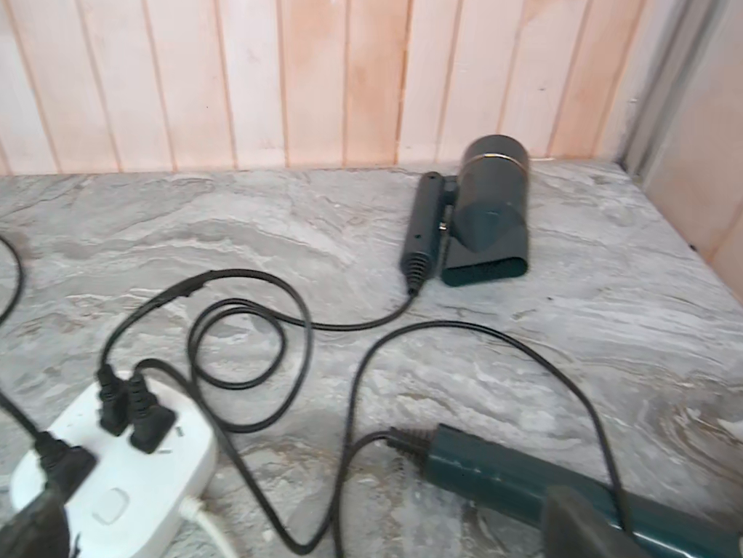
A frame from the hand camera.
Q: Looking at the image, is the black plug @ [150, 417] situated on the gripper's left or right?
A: For the black plug @ [150, 417], it's left.
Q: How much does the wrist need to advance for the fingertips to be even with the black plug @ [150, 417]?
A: About 156 millimetres.
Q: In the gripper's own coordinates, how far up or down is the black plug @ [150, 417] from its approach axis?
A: It's 133 millimetres down in the gripper's frame.
